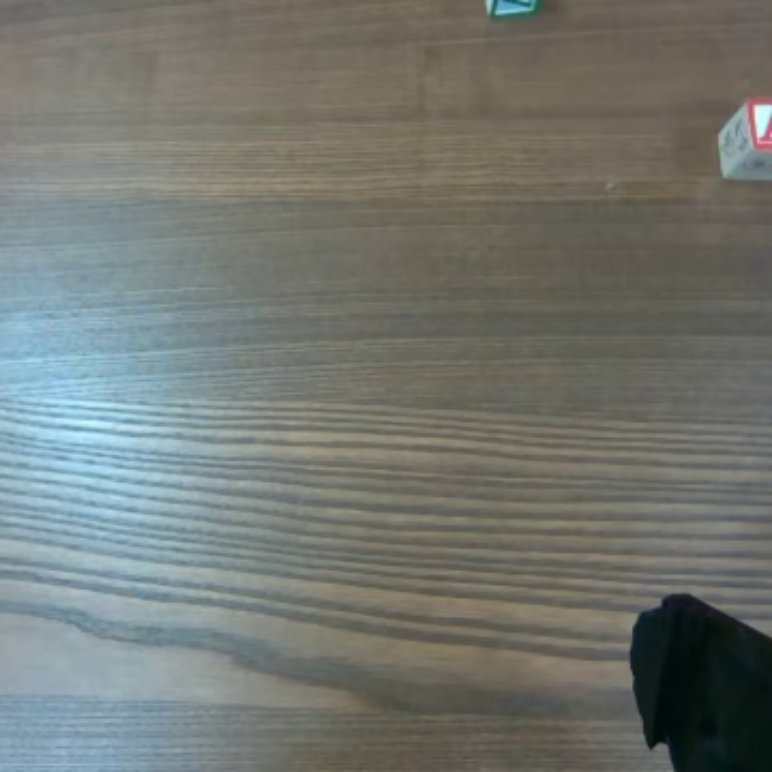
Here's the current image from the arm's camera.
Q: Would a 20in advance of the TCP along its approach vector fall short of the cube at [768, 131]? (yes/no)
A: No.
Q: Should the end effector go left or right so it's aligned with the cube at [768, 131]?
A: right
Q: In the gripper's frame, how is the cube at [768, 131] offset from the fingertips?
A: Right: 8.9in, up: 1.4in and forward: 11.8in.
